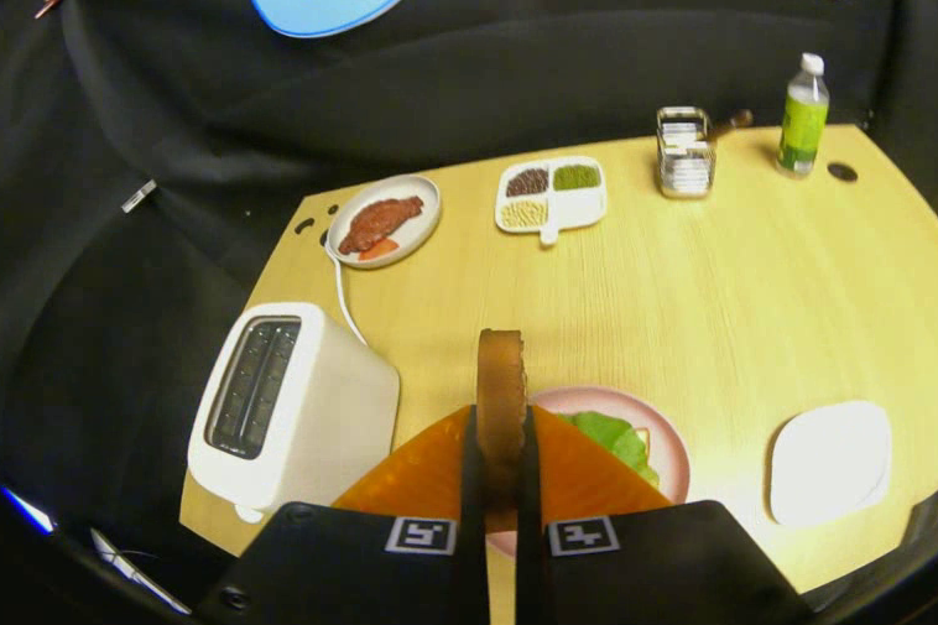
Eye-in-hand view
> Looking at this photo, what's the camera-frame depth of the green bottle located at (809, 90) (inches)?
15.2in
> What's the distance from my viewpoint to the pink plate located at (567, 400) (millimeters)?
347mm
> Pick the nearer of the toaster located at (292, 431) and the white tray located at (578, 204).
the toaster
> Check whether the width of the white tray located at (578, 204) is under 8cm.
no
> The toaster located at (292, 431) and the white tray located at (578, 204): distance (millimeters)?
448mm
